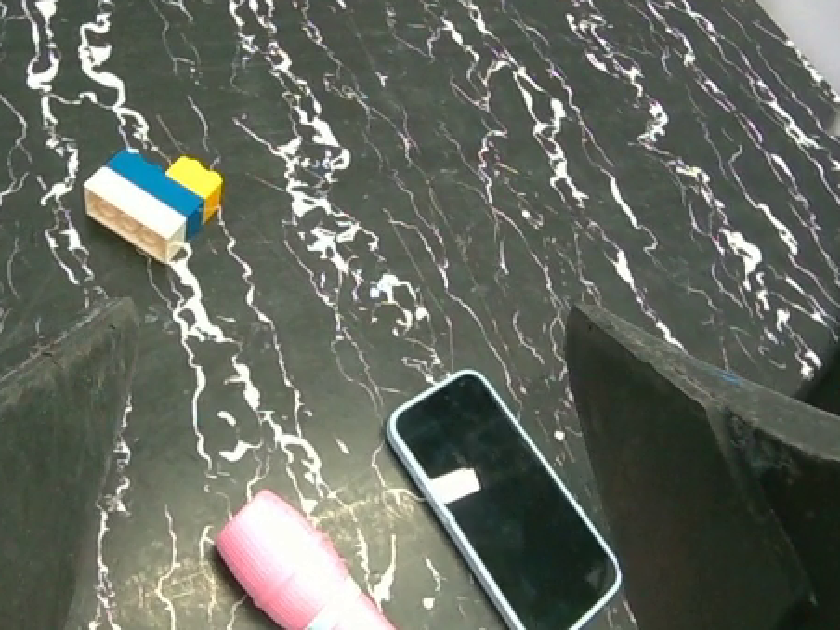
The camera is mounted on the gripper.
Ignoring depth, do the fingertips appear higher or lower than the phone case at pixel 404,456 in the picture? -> higher
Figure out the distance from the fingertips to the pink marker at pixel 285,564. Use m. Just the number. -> 0.243
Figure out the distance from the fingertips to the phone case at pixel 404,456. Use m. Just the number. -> 0.296
